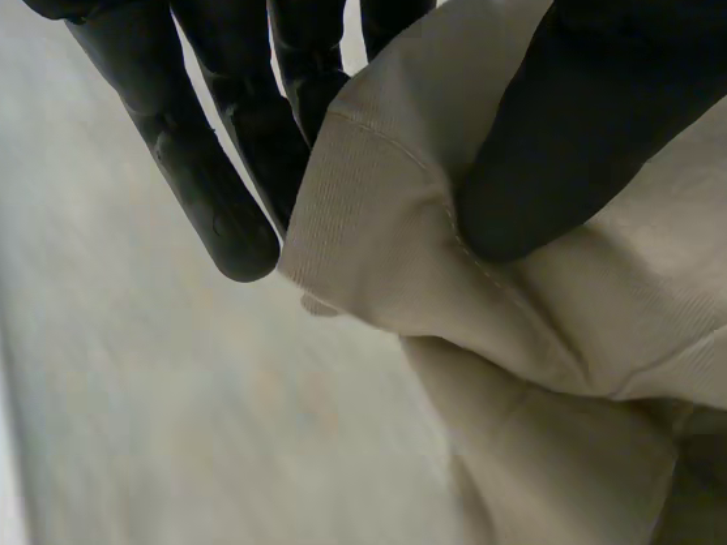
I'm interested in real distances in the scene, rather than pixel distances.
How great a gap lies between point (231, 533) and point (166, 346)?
20.9 cm

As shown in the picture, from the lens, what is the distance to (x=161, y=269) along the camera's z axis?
59.4cm

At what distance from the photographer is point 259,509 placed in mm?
534

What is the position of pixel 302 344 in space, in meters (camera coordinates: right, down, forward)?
(-0.067, 0.080, 0.570)

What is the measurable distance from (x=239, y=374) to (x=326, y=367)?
9.5 centimetres

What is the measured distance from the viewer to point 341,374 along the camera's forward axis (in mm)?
562

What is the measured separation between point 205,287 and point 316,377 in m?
0.163

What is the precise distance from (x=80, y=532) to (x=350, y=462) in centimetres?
28.7

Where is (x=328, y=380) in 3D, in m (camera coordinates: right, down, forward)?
(-0.038, 0.118, 0.561)

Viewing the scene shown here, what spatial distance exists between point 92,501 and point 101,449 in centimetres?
5.2

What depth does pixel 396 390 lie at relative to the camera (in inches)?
22.00

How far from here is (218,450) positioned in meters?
0.546

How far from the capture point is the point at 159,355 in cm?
56.9

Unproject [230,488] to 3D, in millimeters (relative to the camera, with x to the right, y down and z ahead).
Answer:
(-139, 226, 538)

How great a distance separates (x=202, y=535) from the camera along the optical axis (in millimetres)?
528

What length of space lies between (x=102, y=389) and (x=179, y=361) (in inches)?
3.57

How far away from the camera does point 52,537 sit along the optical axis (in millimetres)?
537

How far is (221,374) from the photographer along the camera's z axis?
563mm
